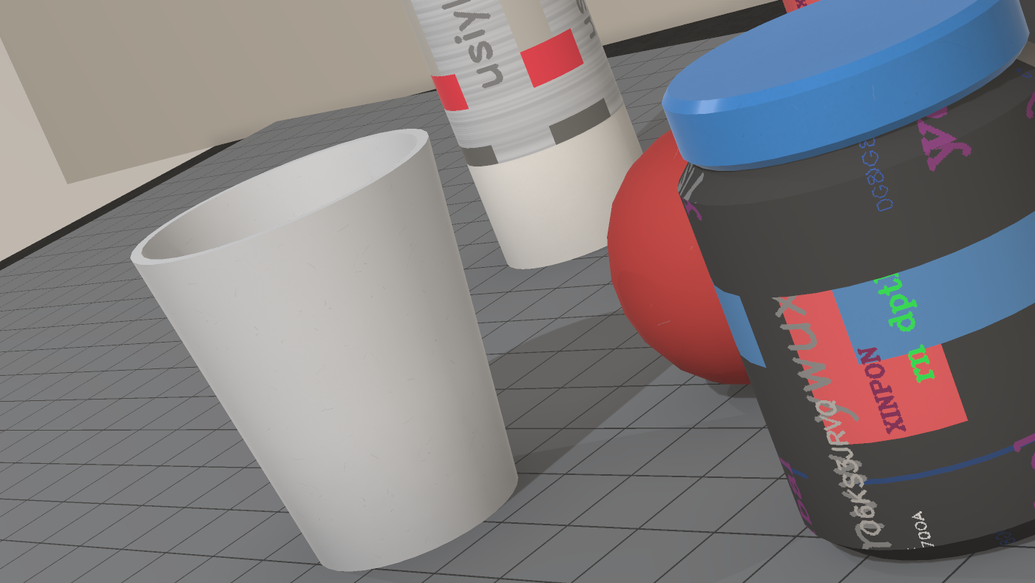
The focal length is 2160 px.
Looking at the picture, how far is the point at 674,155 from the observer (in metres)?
0.54

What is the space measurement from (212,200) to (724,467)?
15.8cm

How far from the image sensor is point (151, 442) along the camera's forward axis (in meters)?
0.74

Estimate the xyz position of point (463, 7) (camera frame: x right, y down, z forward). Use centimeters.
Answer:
(-1.8, -9.6, 72.8)

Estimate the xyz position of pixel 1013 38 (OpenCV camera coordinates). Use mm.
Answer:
(95, -48, 414)

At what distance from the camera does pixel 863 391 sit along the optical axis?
41.8cm

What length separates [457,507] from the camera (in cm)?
54.3

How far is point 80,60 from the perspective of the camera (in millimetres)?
5907

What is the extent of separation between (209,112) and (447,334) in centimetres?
527.9

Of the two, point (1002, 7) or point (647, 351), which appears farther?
point (647, 351)

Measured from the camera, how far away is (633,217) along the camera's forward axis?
21.29 inches

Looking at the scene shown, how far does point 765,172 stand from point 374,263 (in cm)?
13.4

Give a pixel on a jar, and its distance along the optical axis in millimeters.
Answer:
(878, 260), 406 millimeters

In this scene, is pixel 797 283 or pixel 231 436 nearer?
pixel 797 283

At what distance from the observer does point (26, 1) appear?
5.92m

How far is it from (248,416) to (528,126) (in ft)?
0.76

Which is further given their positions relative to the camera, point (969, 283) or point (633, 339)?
point (633, 339)

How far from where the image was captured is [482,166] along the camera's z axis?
754 mm
